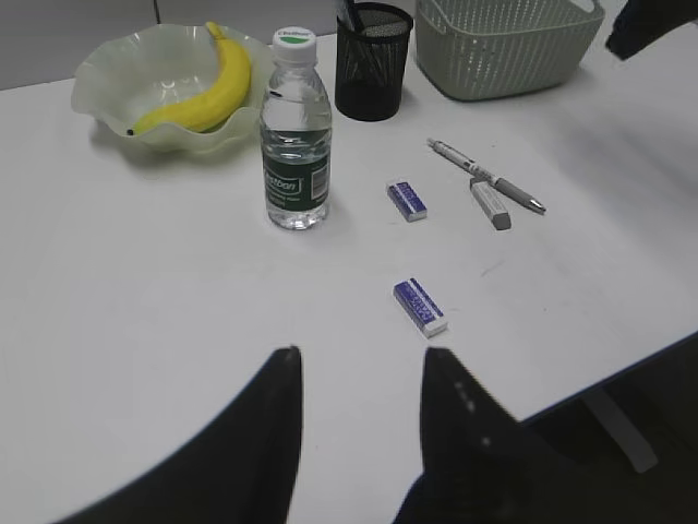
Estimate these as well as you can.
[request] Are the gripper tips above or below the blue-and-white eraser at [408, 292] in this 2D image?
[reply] The gripper tips appear below the blue-and-white eraser at [408, 292] in the 2D image.
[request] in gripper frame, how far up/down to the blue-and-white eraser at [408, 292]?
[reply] Shift 12 cm down.
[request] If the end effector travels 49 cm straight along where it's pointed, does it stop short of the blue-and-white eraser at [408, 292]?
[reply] no
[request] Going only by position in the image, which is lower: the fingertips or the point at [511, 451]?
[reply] In the image, the point at [511, 451] appears lower than the fingertips.
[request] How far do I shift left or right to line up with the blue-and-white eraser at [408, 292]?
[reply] Something like 4 cm right.
